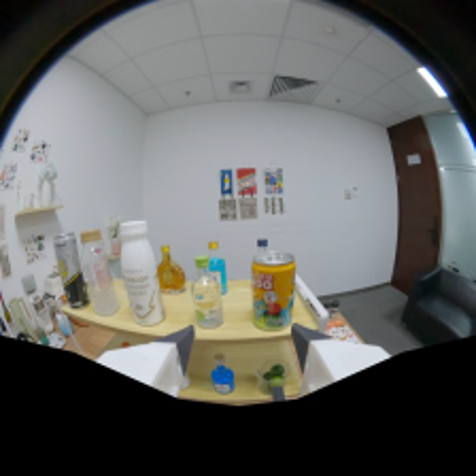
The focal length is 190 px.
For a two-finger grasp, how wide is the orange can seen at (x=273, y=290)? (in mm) Looks like 48 mm.
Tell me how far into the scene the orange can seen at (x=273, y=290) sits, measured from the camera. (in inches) Estimated at 8.0 in.
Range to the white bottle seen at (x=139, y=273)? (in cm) Maybe 21.3 cm.
